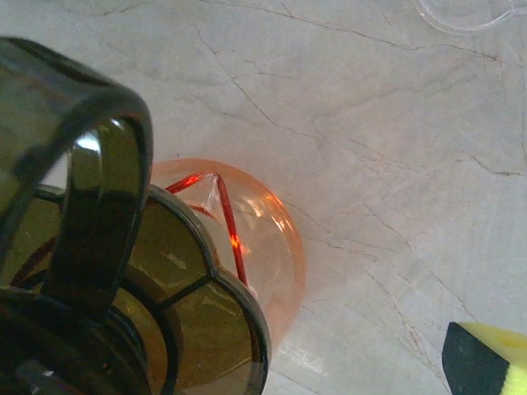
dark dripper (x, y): 187,333
